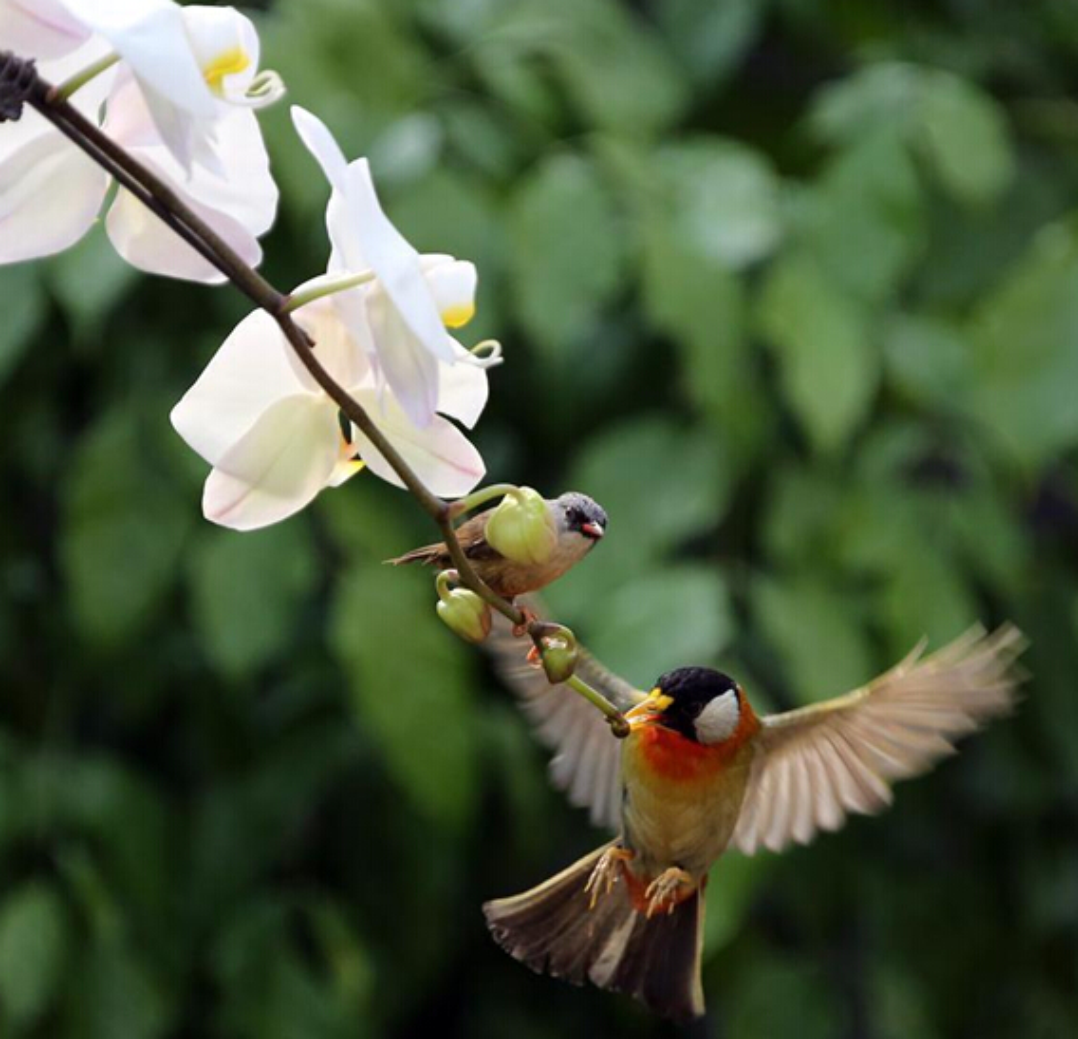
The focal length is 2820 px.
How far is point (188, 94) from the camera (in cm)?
66.0
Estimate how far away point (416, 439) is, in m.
0.740
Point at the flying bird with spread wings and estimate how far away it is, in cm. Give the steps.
Pixel: (716, 796)
Edge pixels: (488, 922), (1020, 633)
Size in the image = √((1020 − 488)² + (922 − 633)²) = 605 px
True size ≈ 20.3 cm
Depth = focal length × true size ÷ size in the image = 2820 × 20.3 ÷ 605 = 94.6 cm
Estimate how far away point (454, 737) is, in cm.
140.3
